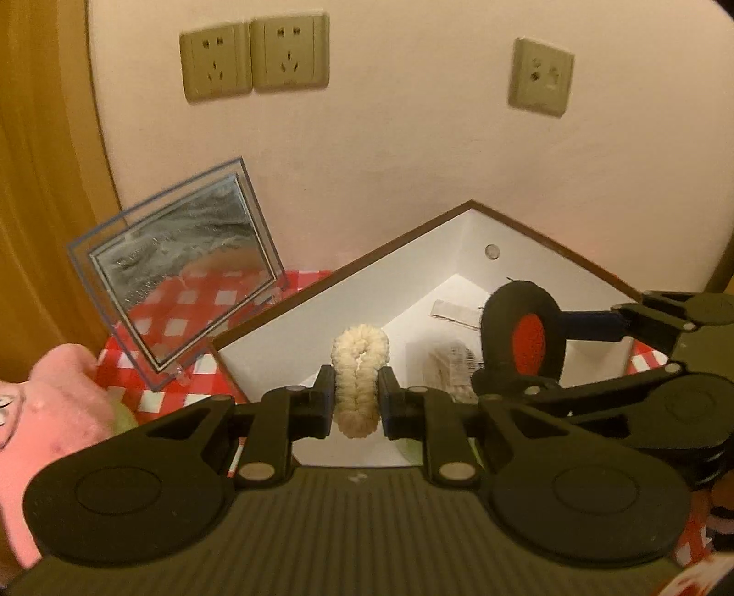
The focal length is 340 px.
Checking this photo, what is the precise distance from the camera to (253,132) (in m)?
0.356

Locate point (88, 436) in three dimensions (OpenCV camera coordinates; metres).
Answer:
(-0.184, 0.097, 0.163)

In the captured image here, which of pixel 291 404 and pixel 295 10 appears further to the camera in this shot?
pixel 295 10

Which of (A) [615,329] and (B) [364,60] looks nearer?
(A) [615,329]

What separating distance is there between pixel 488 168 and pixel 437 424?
39.6 cm

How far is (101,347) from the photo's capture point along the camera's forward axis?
1.137ft

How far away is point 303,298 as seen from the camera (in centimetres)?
27.4

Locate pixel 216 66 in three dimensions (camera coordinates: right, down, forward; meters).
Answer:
(-0.159, -0.251, 0.297)

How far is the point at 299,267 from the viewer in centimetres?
48.3

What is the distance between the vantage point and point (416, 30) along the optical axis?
28.7 cm

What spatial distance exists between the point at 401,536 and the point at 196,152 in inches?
17.19

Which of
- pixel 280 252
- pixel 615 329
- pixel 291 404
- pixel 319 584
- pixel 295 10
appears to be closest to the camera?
pixel 319 584

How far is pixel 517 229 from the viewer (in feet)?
1.211

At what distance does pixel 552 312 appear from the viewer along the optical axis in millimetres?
195

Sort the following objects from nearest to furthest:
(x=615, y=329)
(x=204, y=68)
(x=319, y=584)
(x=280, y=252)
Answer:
(x=319, y=584), (x=615, y=329), (x=204, y=68), (x=280, y=252)

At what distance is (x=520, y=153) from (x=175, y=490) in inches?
18.11

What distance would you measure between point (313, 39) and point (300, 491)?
0.386m

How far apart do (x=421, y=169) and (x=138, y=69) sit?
37.7 cm

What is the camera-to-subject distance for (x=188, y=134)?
1.142ft

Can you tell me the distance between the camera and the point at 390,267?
0.337m

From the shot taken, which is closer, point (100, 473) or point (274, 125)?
point (100, 473)

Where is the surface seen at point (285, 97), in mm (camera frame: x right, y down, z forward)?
(-84, -217, 333)

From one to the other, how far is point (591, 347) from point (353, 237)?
1.114 ft
